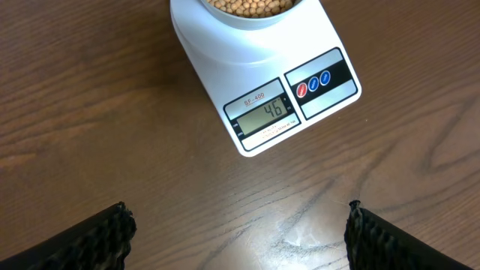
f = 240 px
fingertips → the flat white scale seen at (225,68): 18.6 cm
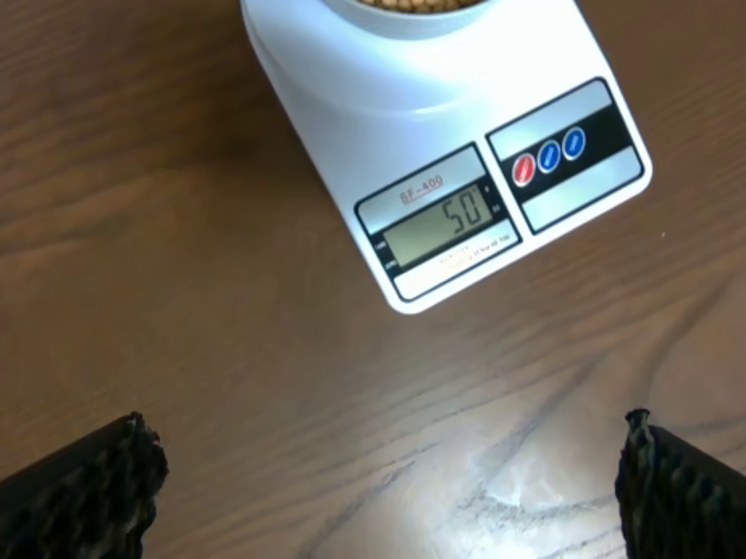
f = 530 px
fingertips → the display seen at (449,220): 17.3 cm
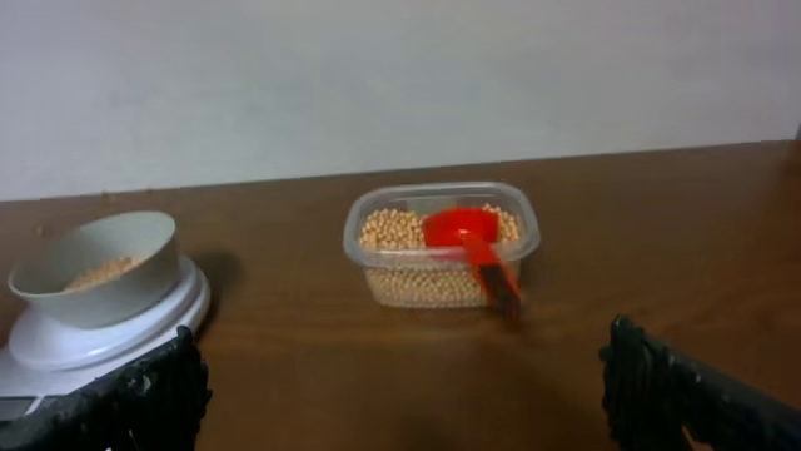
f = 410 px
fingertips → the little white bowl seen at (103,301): 29.5 cm
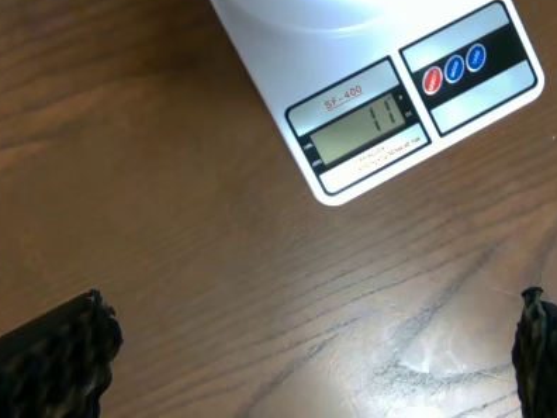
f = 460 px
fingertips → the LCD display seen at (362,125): 17.3 cm
